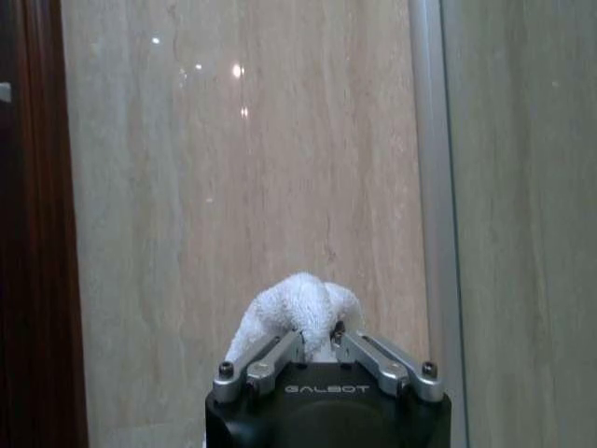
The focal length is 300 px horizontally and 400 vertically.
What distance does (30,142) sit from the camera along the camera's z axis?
0.404 metres

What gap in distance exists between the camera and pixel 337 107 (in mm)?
446

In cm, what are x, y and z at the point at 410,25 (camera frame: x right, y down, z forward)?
(16.1, -22.8, 45.0)

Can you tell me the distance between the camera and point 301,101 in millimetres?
443

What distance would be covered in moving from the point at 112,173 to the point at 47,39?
0.151 metres

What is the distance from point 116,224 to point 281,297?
0.346 metres

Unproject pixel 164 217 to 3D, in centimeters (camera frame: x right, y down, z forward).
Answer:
(-19.6, -1.3, 42.9)

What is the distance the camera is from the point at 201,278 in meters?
0.432

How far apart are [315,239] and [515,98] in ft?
1.134

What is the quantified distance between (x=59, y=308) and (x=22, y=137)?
7.04 inches

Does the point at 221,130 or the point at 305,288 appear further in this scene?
the point at 221,130

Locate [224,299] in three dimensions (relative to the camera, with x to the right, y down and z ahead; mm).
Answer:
(-112, 74, 434)

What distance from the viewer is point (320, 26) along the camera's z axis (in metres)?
0.445

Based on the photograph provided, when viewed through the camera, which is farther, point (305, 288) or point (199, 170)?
point (199, 170)

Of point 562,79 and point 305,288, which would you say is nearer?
point 305,288

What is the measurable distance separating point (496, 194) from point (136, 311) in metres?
0.544

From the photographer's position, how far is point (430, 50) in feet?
1.381

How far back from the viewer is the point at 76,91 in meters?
0.421

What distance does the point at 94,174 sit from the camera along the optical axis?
42.2cm

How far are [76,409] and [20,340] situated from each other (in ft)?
0.337

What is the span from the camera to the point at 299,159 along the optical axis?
1.451 ft
